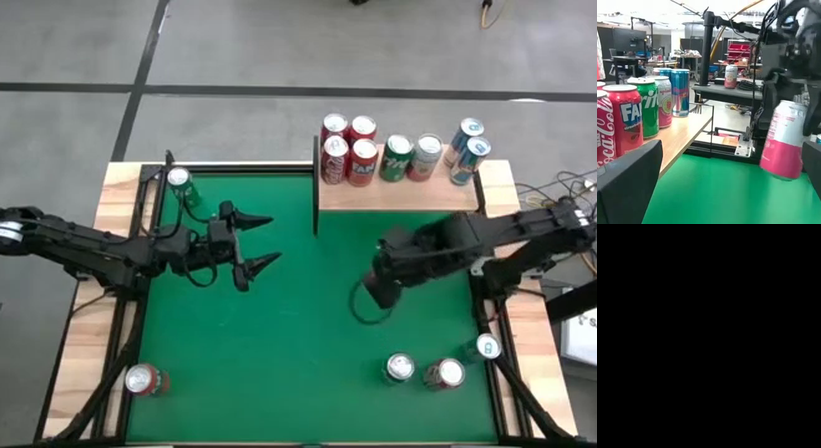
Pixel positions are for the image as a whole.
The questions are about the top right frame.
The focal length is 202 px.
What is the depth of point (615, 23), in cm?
459.4
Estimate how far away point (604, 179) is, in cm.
6.4
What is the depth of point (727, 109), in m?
3.64
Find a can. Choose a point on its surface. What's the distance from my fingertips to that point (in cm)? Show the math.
Where the fingertips would meet: pixel (733, 149), depth ≈ 11.0 cm
Can: pixel (783, 140), depth ≈ 30.7 cm
Ahead = object depth − fingertip depth = 30.7 − 11.0 = 19.7 cm
Right of the fingertips ≈ 9.6 cm
Down from the fingertips ≈ 2.2 cm
Straight-line distance = √(ahead² + right² + down²) = √(19.7² + 9.6² + 2.2²) = 22.0 cm
